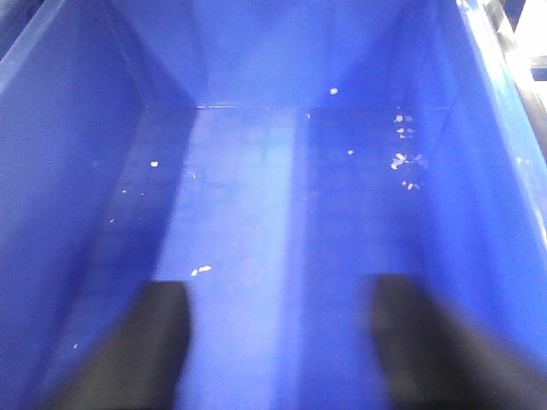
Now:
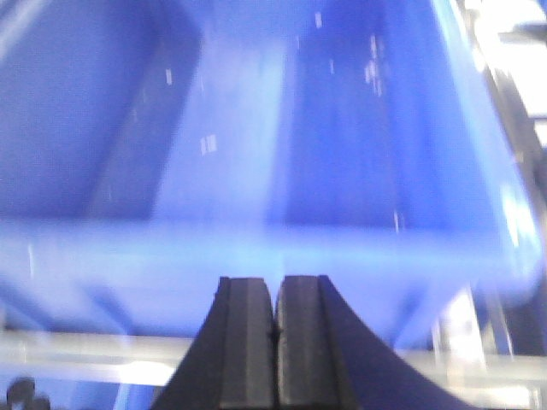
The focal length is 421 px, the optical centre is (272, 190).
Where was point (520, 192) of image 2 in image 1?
out of view
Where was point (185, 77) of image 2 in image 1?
[177, 162]
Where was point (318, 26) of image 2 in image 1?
[332, 94]
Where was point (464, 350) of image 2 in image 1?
out of view
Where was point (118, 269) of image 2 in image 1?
out of view
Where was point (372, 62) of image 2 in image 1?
[400, 142]
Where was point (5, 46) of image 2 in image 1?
out of view
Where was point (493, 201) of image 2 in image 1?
out of view
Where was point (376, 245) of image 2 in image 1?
out of view
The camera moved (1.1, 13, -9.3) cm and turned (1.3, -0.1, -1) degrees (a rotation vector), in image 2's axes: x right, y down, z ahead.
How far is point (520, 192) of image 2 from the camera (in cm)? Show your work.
Same point in image 1: out of view, so can't triangulate
Depth ≈ 21.3 cm
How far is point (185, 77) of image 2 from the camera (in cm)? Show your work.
Same point in image 1: (177, 162)
Lens distortion: small
Without the rotation = (177, 162) rotated by (-1.3, 0.1, 1) degrees = (178, 170)
Shift in y = 170 − 77 = 93 px
Pixels from centre = 170 − 190 = -20 px
Depth = (focal length × move down − pixels from centre × move ahead) / shift = (421 × 13 − (-20) × (-9.3)) / 93 = (5473 − 186) / 93 = 5287 / 93 = 56.8 cm
